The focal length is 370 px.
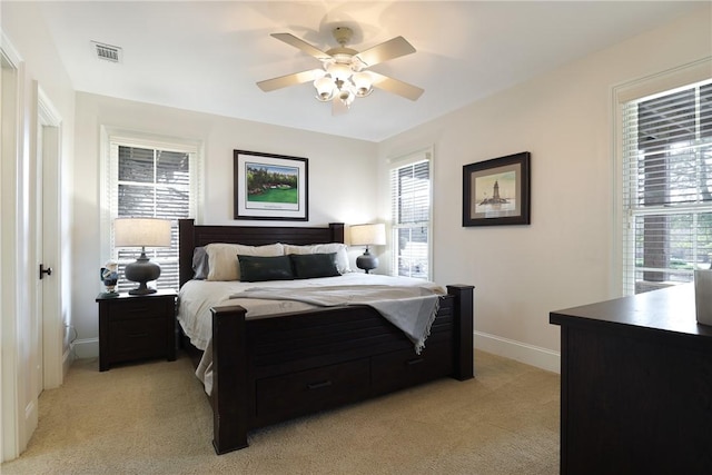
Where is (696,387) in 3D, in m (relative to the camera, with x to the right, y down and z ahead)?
(0.78, 0.34, 0.84)

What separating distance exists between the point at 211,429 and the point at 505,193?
3.09m

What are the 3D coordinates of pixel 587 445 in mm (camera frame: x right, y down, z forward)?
(638, 572, 1013)

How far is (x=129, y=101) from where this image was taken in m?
3.75

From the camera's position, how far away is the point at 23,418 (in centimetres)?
195

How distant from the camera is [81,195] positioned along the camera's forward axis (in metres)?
3.49

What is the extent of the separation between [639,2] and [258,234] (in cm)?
382

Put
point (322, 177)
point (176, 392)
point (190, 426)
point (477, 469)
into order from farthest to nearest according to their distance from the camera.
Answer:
point (322, 177) > point (176, 392) > point (190, 426) > point (477, 469)

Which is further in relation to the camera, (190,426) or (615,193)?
(615,193)

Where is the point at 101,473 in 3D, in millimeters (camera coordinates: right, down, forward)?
(-1226, 1137, 1775)

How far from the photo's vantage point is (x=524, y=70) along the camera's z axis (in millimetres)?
3164

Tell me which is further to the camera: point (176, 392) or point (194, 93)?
point (194, 93)

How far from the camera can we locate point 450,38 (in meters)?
2.63

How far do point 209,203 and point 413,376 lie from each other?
2.89 meters

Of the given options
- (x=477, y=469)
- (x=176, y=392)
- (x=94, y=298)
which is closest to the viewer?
(x=477, y=469)

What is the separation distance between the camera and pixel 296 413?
7.20ft

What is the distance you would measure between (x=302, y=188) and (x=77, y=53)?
2.48 m

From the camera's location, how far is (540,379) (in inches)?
115

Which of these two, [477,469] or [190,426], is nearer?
[477,469]

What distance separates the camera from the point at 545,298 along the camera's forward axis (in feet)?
10.5

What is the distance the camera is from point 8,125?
1.90m

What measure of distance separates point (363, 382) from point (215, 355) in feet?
3.21

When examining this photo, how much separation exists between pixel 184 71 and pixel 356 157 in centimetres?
251
